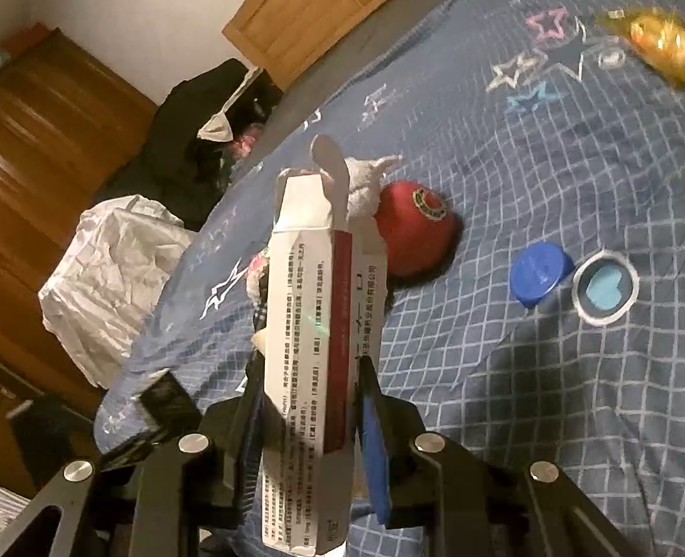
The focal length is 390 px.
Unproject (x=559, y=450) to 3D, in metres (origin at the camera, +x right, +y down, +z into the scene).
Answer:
(0.100, 0.078, 0.143)

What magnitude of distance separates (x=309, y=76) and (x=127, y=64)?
1523 mm

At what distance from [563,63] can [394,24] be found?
100.4cm

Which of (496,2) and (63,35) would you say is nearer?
(496,2)

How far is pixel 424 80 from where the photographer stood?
1.839 feet

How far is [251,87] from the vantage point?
6.103 feet

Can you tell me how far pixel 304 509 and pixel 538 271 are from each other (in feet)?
0.57

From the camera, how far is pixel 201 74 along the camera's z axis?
2085mm

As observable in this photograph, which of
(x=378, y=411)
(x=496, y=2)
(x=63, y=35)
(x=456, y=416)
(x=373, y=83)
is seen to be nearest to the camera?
(x=378, y=411)

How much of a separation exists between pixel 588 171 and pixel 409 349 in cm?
17.5

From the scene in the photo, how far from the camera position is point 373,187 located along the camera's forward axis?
272mm

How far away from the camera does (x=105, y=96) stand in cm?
207.7

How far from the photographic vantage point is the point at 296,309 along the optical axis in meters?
0.11

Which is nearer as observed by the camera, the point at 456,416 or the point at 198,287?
the point at 456,416

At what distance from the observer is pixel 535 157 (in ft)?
0.84

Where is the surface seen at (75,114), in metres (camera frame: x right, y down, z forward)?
(-1.710, -1.069, 1.901)

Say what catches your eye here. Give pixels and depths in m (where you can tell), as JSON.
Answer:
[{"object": "blue cap", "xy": [539, 274], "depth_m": 0.200}, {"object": "yellow wrapper", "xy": [664, 44]}]

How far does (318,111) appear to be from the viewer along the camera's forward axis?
3.435 ft
